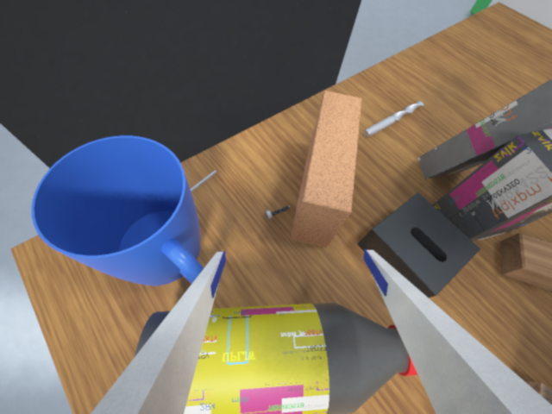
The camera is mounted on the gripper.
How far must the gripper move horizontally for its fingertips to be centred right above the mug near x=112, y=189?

10.7cm

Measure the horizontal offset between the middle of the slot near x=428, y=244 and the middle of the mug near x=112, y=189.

21.5cm

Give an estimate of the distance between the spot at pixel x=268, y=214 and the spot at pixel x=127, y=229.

12.1cm

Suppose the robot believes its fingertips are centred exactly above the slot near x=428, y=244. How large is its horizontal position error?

11.3cm

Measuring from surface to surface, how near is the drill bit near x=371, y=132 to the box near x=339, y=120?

4.0cm

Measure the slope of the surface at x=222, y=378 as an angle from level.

14°

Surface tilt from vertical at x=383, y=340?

57°

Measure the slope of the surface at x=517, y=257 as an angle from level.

88°

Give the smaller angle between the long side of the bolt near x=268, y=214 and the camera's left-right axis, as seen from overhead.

25°

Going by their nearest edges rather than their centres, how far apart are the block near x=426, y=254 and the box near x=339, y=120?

2.7cm

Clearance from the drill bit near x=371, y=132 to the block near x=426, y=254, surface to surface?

9.2cm

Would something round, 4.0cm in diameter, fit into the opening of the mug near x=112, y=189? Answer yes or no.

Yes

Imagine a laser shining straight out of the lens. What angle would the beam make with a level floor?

61°

